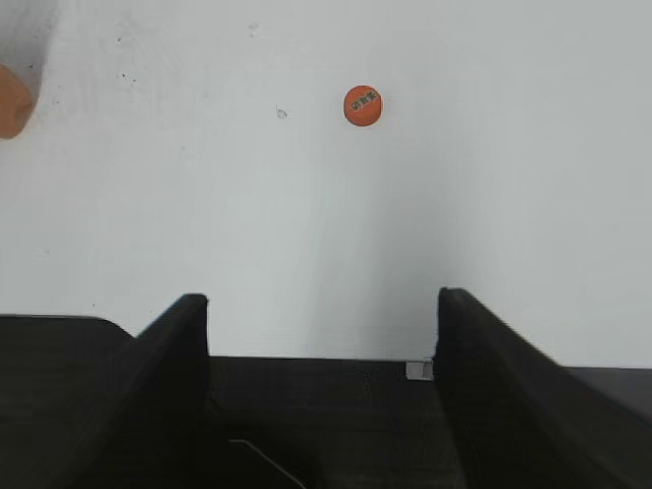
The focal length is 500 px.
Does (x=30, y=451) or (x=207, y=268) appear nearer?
(x=30, y=451)

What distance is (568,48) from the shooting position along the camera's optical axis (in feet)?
1.318

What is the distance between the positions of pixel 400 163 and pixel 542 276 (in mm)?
127

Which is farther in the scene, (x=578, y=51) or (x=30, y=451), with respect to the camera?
(x=578, y=51)

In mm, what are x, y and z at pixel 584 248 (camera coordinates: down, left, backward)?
(15, -179, -352)

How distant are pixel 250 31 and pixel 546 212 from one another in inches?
10.74

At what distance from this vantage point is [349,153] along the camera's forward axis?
378 millimetres

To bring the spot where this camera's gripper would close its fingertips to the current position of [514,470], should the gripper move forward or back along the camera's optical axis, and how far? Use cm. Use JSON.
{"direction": "back", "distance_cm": 4.3}

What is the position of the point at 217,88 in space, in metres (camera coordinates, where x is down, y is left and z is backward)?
(-0.109, 0.088, -0.398)

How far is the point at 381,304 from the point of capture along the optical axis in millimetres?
342

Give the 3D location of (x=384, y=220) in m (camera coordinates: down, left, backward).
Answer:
(-0.004, -0.041, -0.361)

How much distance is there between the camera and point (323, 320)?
1.114ft

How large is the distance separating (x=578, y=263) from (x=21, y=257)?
1.279 ft

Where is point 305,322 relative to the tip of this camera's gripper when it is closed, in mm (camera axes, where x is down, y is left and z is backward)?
(40, 15, -218)

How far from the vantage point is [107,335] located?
1.164 feet

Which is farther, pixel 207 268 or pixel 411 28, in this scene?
pixel 411 28

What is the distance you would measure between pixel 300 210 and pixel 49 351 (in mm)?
944

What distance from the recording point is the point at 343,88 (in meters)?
0.396

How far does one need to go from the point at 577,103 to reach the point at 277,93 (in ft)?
0.759

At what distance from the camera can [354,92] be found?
0.383 m

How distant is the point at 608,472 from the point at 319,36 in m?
0.401

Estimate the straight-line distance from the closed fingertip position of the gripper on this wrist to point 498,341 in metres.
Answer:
0.044

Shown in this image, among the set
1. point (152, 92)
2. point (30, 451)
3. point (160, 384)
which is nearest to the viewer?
point (30, 451)

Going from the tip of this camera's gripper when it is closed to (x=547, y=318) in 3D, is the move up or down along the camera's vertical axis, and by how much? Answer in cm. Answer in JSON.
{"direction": "down", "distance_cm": 3.6}

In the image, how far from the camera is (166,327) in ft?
0.321

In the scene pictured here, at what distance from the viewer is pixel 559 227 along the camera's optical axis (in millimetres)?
356

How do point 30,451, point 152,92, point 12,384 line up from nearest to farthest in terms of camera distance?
point 30,451 → point 152,92 → point 12,384
